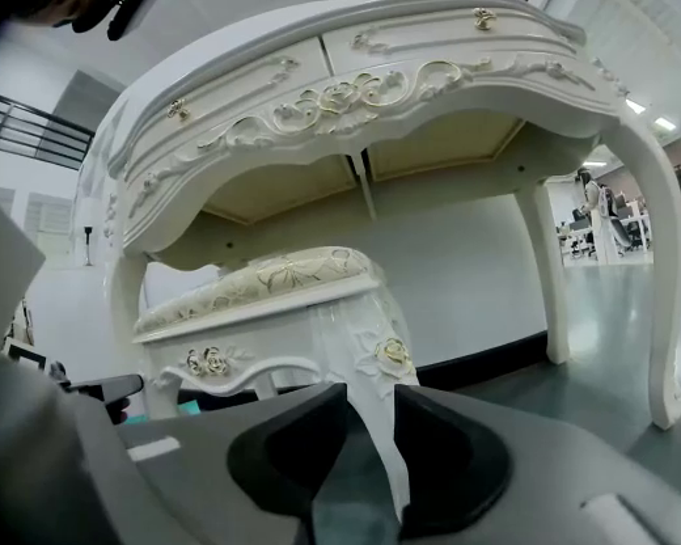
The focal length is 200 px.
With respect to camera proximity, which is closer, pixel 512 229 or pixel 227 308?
pixel 227 308

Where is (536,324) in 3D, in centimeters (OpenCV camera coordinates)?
(58.7, 15.1, 41.3)

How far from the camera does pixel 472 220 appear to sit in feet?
1.544

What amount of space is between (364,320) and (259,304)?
0.077 meters

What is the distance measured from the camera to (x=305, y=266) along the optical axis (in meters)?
0.135

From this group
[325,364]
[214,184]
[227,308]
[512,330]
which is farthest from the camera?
[512,330]

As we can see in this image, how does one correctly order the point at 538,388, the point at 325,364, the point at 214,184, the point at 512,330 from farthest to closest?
the point at 512,330 > the point at 538,388 > the point at 214,184 > the point at 325,364

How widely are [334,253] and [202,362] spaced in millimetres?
167

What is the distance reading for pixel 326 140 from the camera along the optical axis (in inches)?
6.42

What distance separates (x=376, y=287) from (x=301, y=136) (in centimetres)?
15.0

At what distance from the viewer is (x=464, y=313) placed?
476 millimetres

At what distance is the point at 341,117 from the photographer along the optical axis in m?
0.151

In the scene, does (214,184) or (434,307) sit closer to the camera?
(214,184)

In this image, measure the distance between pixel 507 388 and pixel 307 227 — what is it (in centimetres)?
70.1

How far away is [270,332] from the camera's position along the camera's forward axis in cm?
14.3

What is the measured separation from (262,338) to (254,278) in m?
0.046

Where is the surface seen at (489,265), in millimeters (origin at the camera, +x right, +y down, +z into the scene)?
(411, -26, 459)

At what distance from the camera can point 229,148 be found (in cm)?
17.8

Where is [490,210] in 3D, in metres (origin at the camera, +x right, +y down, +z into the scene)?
(0.416, -0.186, 0.454)

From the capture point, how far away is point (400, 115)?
0.145 metres

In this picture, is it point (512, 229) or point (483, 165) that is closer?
point (483, 165)

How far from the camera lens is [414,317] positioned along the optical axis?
51.2 centimetres

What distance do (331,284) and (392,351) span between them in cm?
5.8
